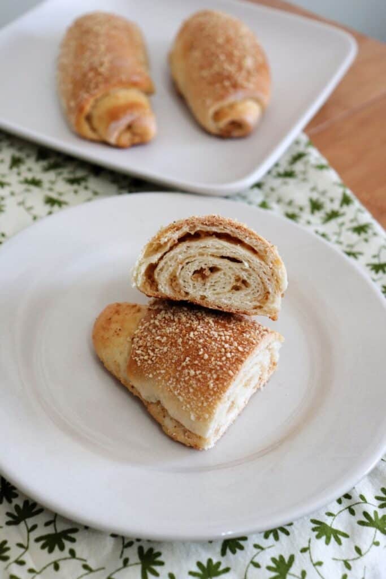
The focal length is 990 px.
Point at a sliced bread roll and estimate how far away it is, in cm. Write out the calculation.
Location: (213, 266)
Edge pixels: (140, 255), (286, 280)
Size in pixels = sqrt((286 - 140)**2 + (280 - 255)**2) = 148 px
Real size ~ 6.5 cm
Distance = focal length * real size / size in pixels = 990 * 6.5 / 148 = 43.5 cm
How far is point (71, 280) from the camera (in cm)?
47.9
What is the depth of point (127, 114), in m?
0.568
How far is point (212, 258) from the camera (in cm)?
43.6
